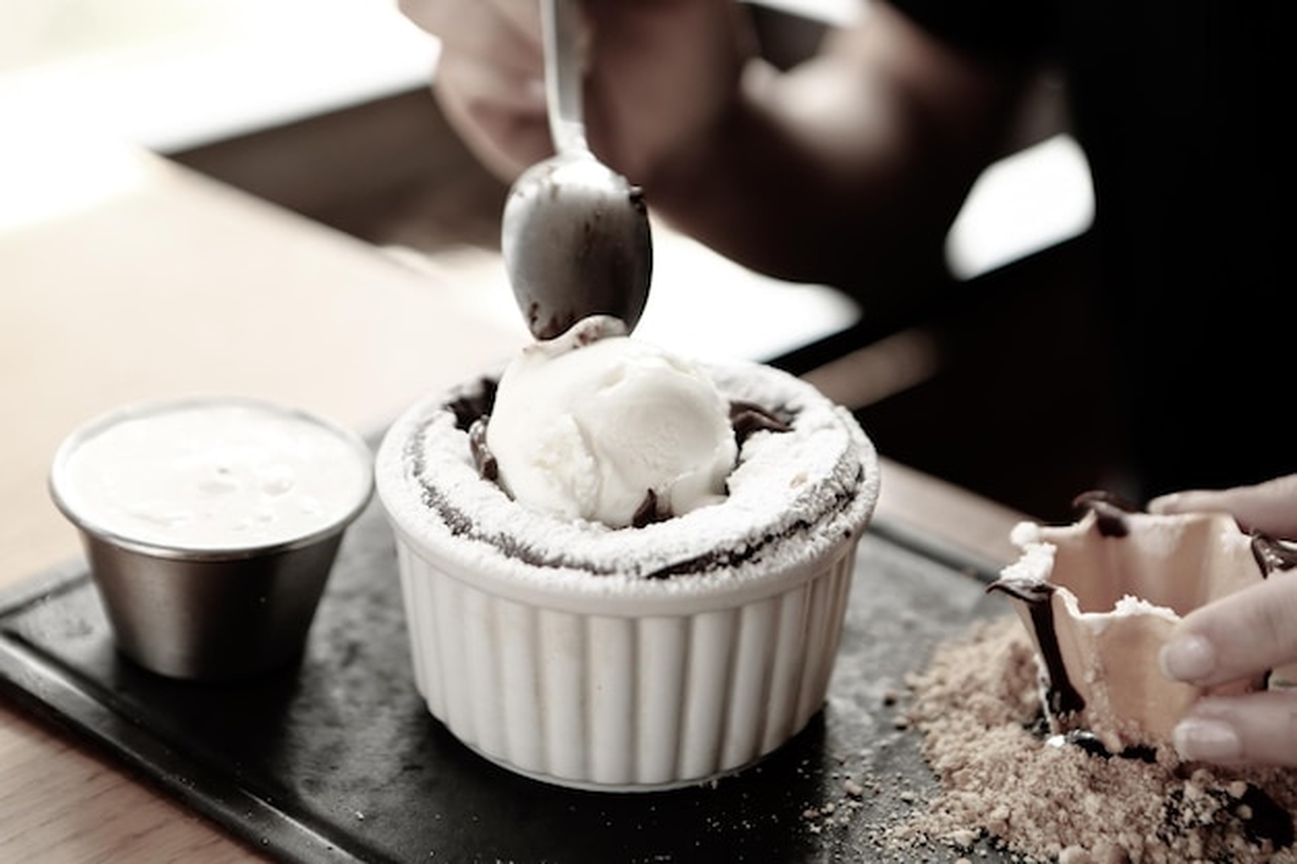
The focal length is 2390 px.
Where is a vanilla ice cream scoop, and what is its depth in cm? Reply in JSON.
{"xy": [610, 429], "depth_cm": 45.2}
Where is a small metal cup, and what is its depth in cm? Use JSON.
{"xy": [208, 583], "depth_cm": 46.6}
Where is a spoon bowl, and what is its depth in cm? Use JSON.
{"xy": [577, 245], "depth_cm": 48.1}
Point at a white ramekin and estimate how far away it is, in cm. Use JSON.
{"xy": [622, 622], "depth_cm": 44.0}
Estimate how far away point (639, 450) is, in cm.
45.4
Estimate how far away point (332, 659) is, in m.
0.49
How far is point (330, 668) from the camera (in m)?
0.49
